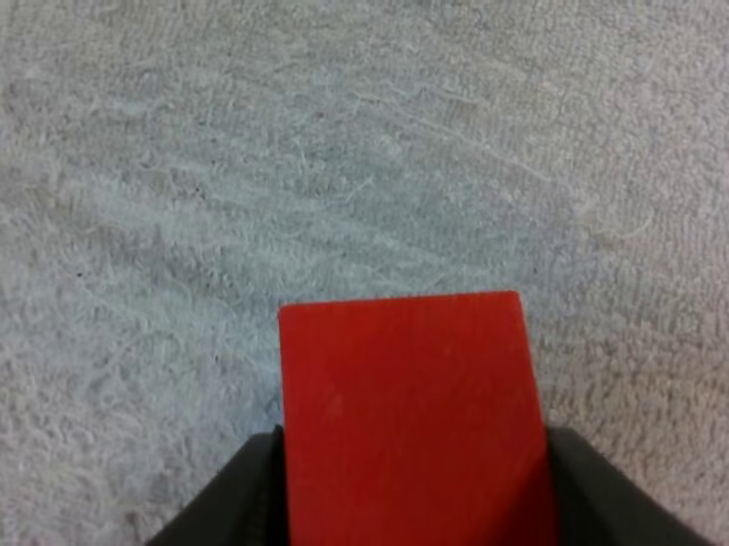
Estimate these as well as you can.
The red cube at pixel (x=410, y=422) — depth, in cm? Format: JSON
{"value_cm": 10.9}
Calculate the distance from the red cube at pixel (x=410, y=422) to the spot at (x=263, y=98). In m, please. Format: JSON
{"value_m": 0.128}
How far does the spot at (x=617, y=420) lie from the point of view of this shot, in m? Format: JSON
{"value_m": 0.187}
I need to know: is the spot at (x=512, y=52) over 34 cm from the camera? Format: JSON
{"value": false}
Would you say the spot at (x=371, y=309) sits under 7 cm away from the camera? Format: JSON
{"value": false}
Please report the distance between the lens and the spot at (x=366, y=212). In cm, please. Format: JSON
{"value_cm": 19.8}
